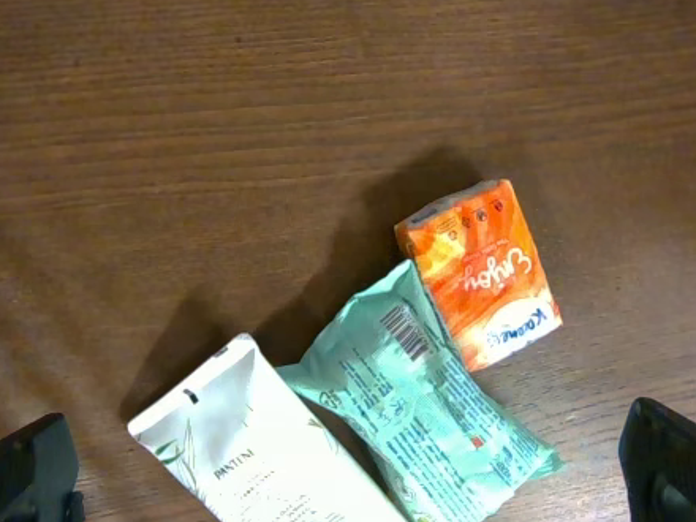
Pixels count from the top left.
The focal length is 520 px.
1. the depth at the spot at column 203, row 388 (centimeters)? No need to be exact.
approx. 22 cm
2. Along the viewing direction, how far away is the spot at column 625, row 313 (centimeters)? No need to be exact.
approx. 27 cm
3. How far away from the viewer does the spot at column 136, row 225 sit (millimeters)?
approx. 222 mm
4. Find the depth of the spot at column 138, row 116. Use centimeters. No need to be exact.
approx. 22 cm
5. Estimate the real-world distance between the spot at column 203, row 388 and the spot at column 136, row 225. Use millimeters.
approx. 76 mm
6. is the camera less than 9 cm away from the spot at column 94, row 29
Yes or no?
no
